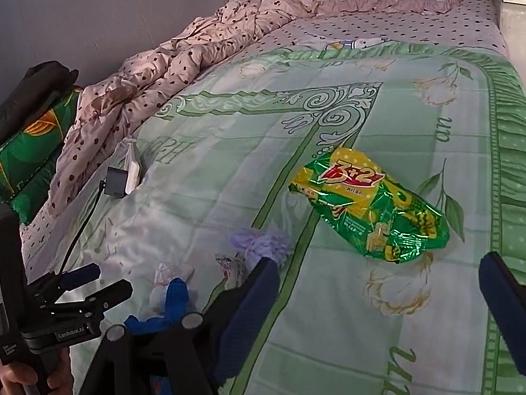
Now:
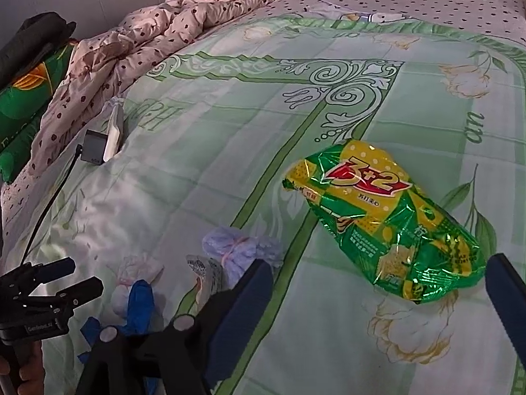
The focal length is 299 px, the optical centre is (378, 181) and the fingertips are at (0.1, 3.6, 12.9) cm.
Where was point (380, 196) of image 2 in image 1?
[363, 187]
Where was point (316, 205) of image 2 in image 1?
[315, 200]
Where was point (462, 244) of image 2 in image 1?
[429, 216]
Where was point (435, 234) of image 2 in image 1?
[407, 210]
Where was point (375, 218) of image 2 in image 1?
[361, 204]
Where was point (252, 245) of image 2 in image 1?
[269, 237]
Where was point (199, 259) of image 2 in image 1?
[225, 256]
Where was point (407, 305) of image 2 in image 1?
[392, 270]
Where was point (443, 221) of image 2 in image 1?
[413, 201]
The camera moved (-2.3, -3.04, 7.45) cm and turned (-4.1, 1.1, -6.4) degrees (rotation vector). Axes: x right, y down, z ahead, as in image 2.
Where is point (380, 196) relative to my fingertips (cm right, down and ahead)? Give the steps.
In image 1: (363, 187)
Lens distortion: small
Corrected for the turn = (363, 187) rotated by (4.1, -1.1, 6.4) degrees = (358, 164)
Disparity in y = 164 − 196 = -32 px
Pixels from centre = 164 − 181 = -17 px
Depth = (focal length × move down − pixels from centre × move ahead) / disparity = (299 × (-3.04) − (-17) × 7.45) / (-32) = (-908.96 − (-126.65)) / (-32) = -782.31 / (-32) = 24.4 cm
Right of the camera = (x − centre x) × depth / focal length = (380 − 378) × 24.4 / 299 = 0.2 cm
Down from the camera = (y − centre y) × depth / focal length = (196 − 181) × 24.4 / 299 = 1.2 cm
Offset = (right, down, depth) − fingertips = (0.2, 1.2, 24.4) − (0.1, 3.6, 12.9) = (0.1, -2.4, 11.5) cm
Between the fingers? no
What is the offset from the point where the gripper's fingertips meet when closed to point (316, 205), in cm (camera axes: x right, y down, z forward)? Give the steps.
In image 1: (315, 200)
Lens distortion: small
Corrected for the turn = (315, 200) rotated by (4.1, -1.1, 6.4) degrees = (309, 171)
Disparity in y = 171 − 205 = -34 px
Pixels from centre = 171 − 181 = -10 px
Depth = (focal length × move down − pixels from centre × move ahead) / disparity = (299 × (-3.04) − (-10) × 7.45) / (-34) = (-908.96 − (-74.5)) / (-34) = -834.46 / (-34) = 24.5 cm
Right of the camera = (x − centre x) × depth / focal length = (316 − 378) × 24.5 / 299 = -5.1 cm
Down from the camera = (y − centre y) × depth / focal length = (205 − 181) × 24.5 / 299 = 2.0 cm
Offset = (right, down, depth) − fingertips = (-5.1, 2.0, 24.5) − (0.1, 3.6, 12.9) = (-5.2, -1.6, 11.6) cm
Between the fingers? no
